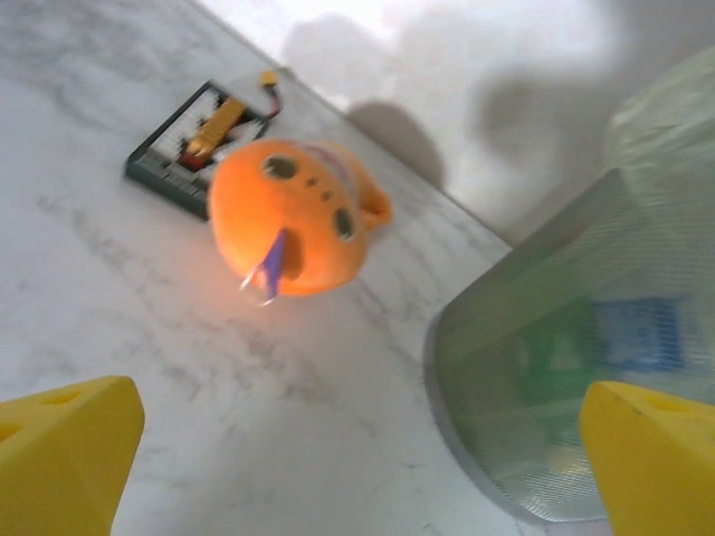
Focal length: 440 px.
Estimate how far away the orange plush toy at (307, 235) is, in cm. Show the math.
Physical size: about 10.6 cm
Edges: (278, 140), (324, 291)
Size in the image = sqrt((324 - 278)^2 + (291 - 140)^2) = 158 px
Depth = focal length * physical size / size in the image = 440 * 10.6 / 158 = 29.5 cm
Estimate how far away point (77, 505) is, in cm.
7.7
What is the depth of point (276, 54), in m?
0.515
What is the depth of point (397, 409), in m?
0.338
